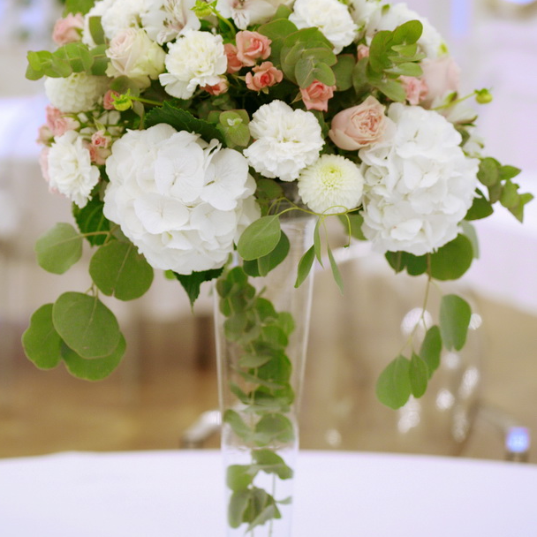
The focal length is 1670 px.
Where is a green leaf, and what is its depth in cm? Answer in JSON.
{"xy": [184, 122], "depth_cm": 175.8}
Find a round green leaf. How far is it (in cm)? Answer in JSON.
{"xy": [86, 325], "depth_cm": 186.1}
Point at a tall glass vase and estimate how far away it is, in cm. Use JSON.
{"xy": [262, 434], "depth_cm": 187.6}
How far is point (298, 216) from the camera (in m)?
1.845
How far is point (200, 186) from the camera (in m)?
1.720
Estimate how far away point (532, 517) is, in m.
2.339
